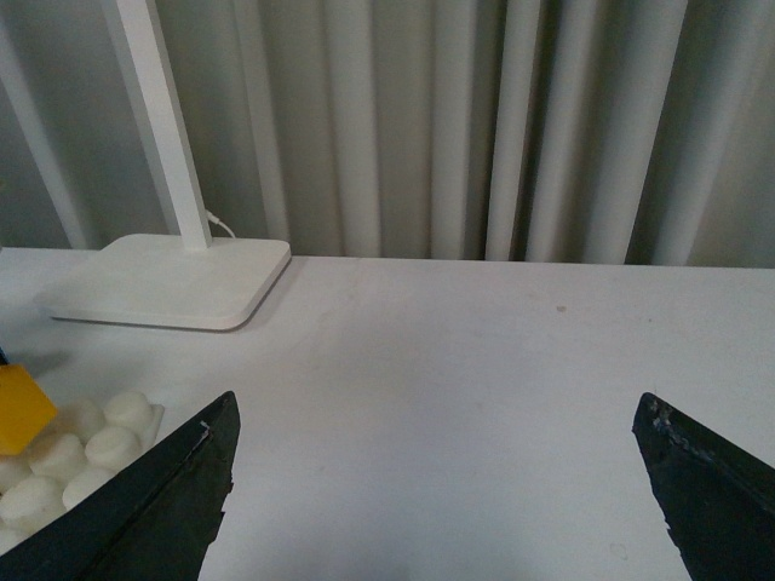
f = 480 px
Tell me which way, left or right, the TCP should go for the white lamp stand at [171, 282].
Answer: Left!
how much to move the arm left or right and up or down so it lines up with the yellow block
In centimeters, please. Roughly is fine.
Answer: Slide 20 centimeters left and 10 centimeters down.
How far is the white lamp stand from me, looking through this camera, in centimeters? Roughly is fine.
Answer: About 46 centimeters from the camera.
How far must the jaws travel forward to reach the level of the yellow block, in centimeters? Roughly is fine.
Answer: 11 centimeters more.
